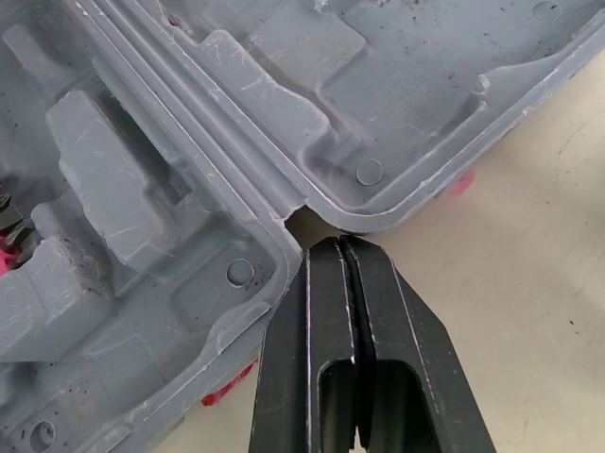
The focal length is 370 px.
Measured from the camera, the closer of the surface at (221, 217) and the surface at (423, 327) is the surface at (423, 327).
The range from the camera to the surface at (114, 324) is 11.9cm.
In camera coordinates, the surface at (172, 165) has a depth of 10.8cm.
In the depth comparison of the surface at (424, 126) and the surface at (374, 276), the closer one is the surface at (374, 276).
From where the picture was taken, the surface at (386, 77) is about 11.2cm away.
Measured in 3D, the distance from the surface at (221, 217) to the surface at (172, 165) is 2.1cm.
